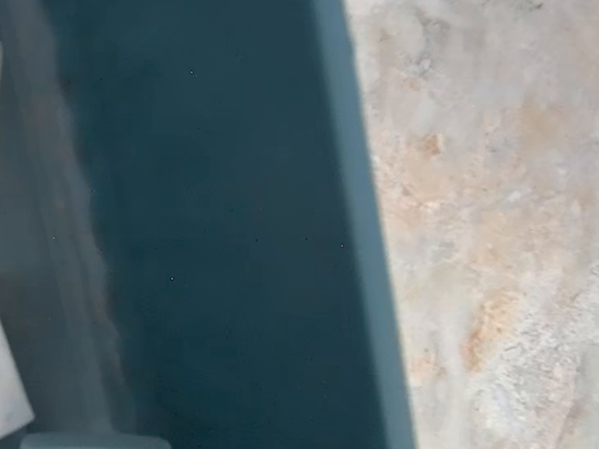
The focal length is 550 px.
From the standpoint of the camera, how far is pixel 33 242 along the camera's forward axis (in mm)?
106

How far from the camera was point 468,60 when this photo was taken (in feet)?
0.701

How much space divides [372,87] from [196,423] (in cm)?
11.2

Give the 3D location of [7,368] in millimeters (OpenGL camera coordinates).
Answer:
(-50, -24, -87)

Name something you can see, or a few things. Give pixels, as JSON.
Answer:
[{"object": "storage box", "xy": [222, 187]}]

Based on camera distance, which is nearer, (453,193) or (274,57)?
(274,57)

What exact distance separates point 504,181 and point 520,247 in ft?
0.073

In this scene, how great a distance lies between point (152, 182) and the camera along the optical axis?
0.106 m

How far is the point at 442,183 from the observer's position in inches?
7.95

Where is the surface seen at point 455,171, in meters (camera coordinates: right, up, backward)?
(0.045, 0.015, -0.207)

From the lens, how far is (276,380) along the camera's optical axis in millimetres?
93

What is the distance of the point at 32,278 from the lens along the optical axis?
0.344 ft

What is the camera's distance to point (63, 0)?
0.361 ft

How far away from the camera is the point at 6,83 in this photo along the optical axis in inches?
4.09

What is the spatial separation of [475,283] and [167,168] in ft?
0.443

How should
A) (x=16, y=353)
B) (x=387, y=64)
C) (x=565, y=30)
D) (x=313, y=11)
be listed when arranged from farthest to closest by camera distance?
(x=565, y=30)
(x=387, y=64)
(x=16, y=353)
(x=313, y=11)

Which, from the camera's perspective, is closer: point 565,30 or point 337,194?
point 337,194

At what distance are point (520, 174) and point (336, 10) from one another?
165mm
